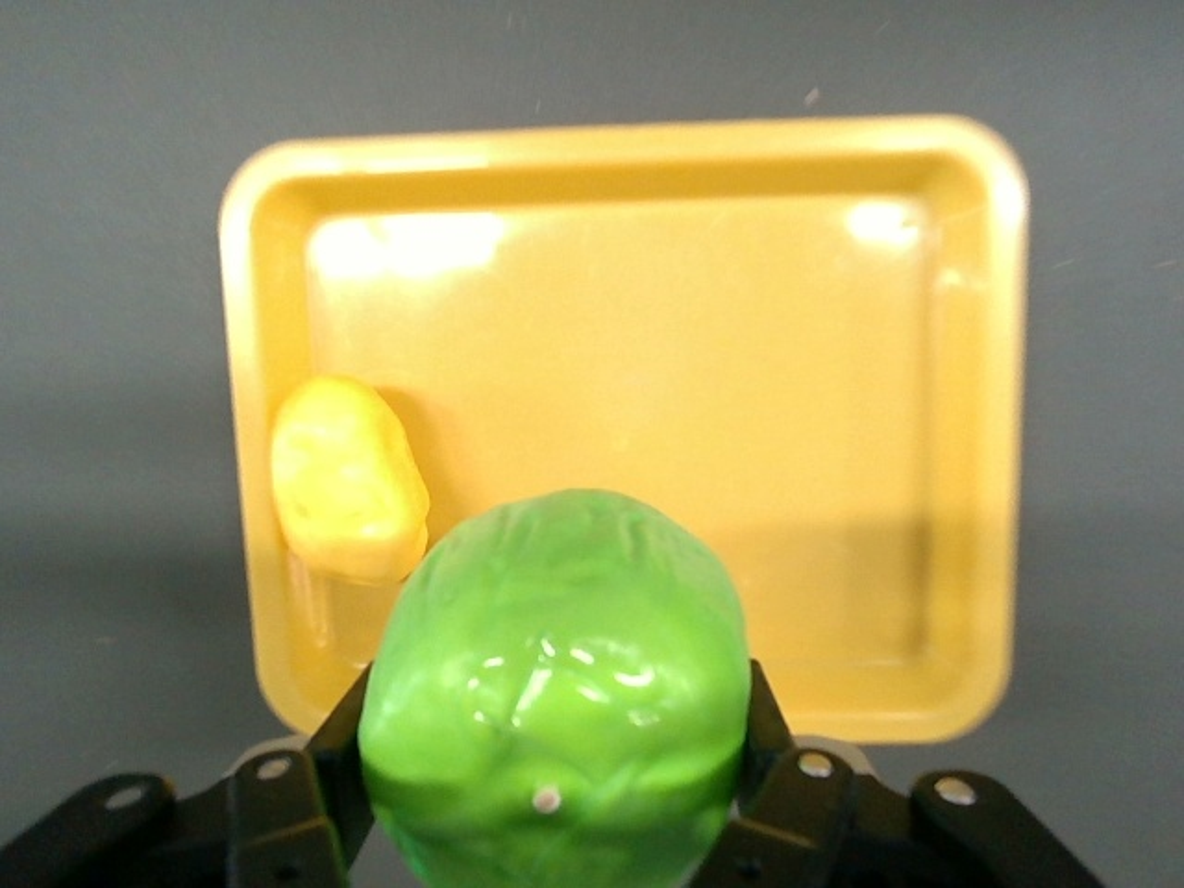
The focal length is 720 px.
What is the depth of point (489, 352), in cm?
32.7
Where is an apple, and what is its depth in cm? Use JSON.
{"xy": [555, 685], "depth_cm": 10.4}
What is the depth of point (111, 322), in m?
0.332
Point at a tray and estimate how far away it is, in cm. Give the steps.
Pixel: (739, 372)
Edges: (235, 430), (1020, 430)
Span in the image = 1020 - 235 = 785 px
Actual span ≈ 33.1 cm
Distance = focal length · actual span / span in the image = 720 · 33.1 / 785 = 30.4 cm
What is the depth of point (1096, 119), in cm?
30.9
